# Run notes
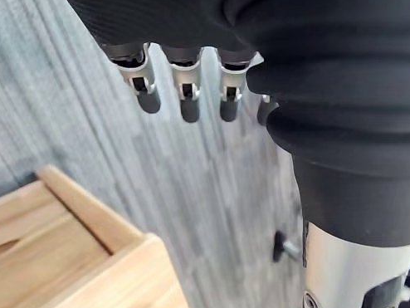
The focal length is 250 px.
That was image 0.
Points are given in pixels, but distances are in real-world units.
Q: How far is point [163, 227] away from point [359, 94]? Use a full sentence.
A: The estimated distance from point [359, 94] to point [163, 227] is 894 mm.
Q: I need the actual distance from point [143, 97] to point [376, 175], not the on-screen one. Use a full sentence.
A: The distance from point [143, 97] to point [376, 175] is 155 mm.
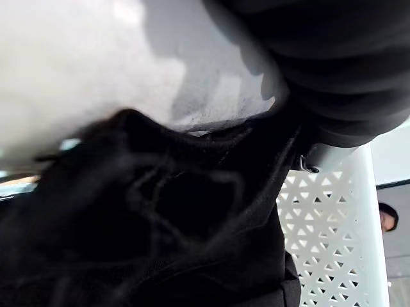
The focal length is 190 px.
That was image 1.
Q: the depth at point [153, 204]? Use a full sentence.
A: The range from the camera to point [153, 204] is 65 mm.
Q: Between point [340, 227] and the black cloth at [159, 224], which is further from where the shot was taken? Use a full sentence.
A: Given the black cloth at [159, 224] and point [340, 227], the farther one from the lens is point [340, 227].
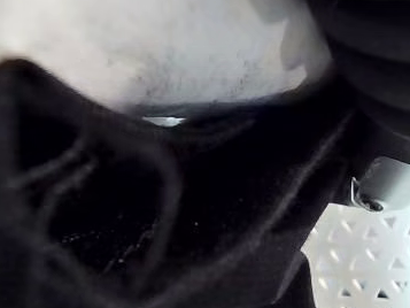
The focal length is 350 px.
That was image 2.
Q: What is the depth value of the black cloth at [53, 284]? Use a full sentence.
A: The camera is separated from the black cloth at [53, 284] by 51 mm.
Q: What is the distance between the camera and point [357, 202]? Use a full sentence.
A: Point [357, 202] is at a depth of 101 mm.
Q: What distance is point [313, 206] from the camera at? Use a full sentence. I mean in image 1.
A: The camera's distance to point [313, 206] comes out to 135 mm.
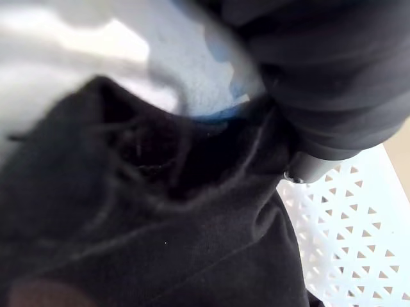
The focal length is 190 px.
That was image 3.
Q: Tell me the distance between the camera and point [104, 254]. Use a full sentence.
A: Seen from the camera, point [104, 254] lies at a depth of 63 mm.
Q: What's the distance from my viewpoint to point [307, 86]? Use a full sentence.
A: From the viewpoint of this photo, point [307, 86] is 76 mm away.
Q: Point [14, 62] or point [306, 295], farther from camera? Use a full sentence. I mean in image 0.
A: Checking point [14, 62] against point [306, 295], the farther from the camera turns out to be point [14, 62].
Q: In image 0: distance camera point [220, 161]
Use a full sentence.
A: The depth of point [220, 161] is 1022 mm.
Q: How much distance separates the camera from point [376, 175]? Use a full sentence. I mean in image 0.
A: Seen from the camera, point [376, 175] lies at a depth of 53 mm.
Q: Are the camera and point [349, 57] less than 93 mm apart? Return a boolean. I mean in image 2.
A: True
